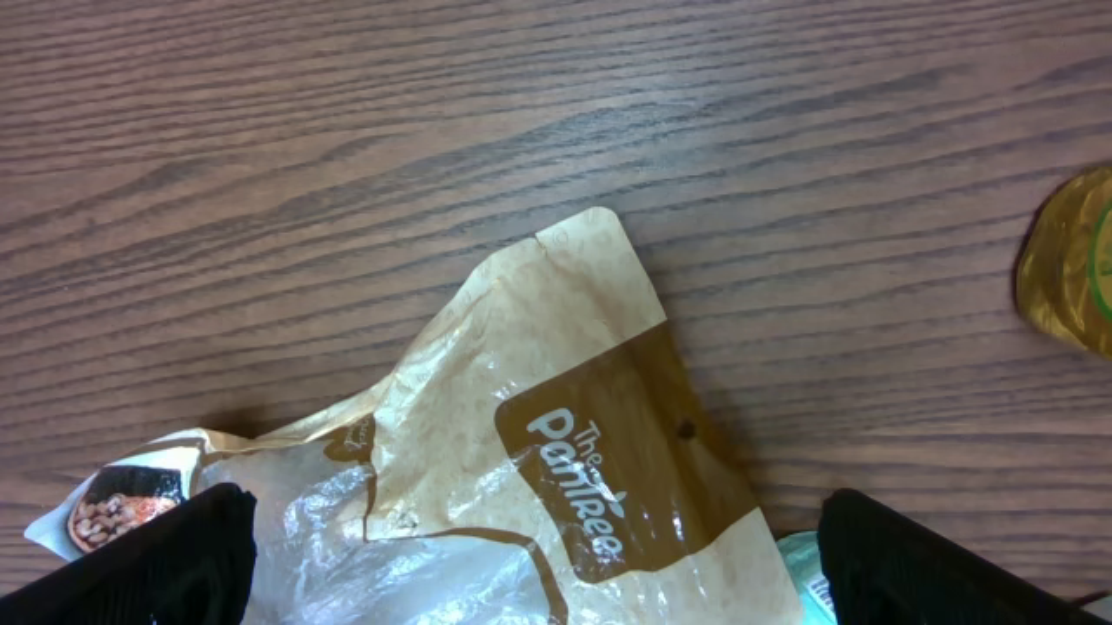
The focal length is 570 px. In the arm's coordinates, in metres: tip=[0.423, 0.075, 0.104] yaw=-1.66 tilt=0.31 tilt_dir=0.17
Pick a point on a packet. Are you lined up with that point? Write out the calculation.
Packet: pixel (1064, 269)
Spot straight below the gripper: (572, 394)
Error right in the picture ≈ 0.146 m
Error up in the picture ≈ 0.037 m
Picture right, in the arm's axes = (cos(yaw), sin(yaw)) = (cos(-1.66), sin(-1.66)) = (-0.089, -0.996)
Picture up, in the arm's axes = (-sin(yaw), cos(yaw)) = (0.996, -0.089)
Move = error right × picture right + error up × picture up = 0.146 × (-0.089, -0.996) + 0.037 × (0.996, -0.089) = (0.024, -0.149) m
Goal = tip + move = (0.423, 0.075) + (0.024, -0.149) = (0.447, -0.074) m
Distance to move = √(0.024² + (-0.149)²) = 0.151 m
Lined up (within 0.02 m)? 0.151 ≥ 0.02, so no
